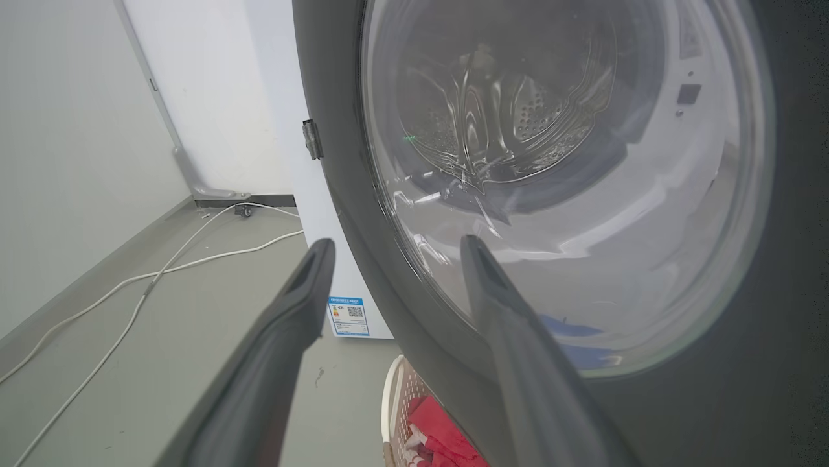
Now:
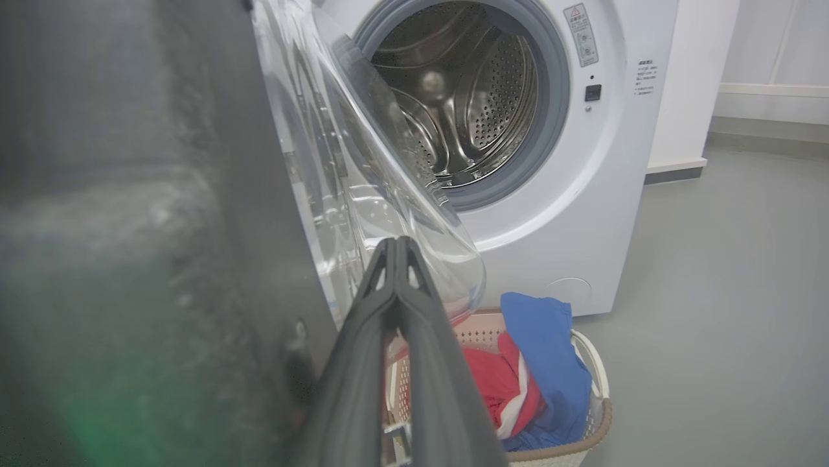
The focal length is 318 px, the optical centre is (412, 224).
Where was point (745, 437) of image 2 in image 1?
out of view
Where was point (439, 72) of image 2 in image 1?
[490, 48]
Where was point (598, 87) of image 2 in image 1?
[697, 87]
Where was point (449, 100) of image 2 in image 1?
[496, 82]
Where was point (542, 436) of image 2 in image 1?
out of view
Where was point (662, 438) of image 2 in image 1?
out of view
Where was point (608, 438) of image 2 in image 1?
out of view
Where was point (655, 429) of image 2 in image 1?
out of view
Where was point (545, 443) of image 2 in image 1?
out of view
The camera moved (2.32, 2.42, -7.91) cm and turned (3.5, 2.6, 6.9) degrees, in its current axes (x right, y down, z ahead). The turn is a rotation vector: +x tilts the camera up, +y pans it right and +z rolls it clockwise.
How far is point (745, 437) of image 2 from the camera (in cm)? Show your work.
Same point in image 1: out of view, so can't triangulate
Estimated depth: about 45.2 cm
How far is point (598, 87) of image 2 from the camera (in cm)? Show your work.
Same point in image 1: (697, 87)
Lens distortion: too large to triangulate
Estimated depth: about 45.7 cm
